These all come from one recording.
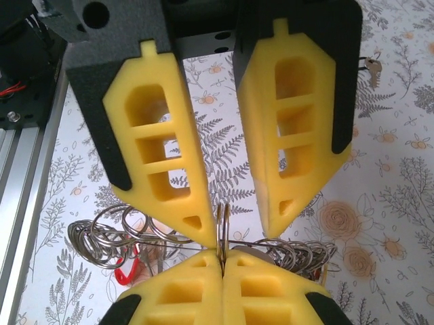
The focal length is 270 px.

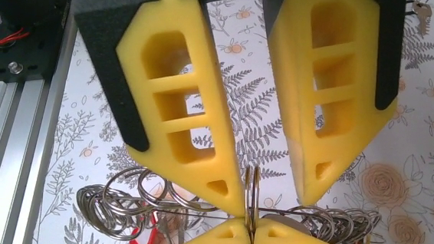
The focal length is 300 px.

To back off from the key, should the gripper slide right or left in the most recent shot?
left
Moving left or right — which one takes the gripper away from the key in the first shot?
left
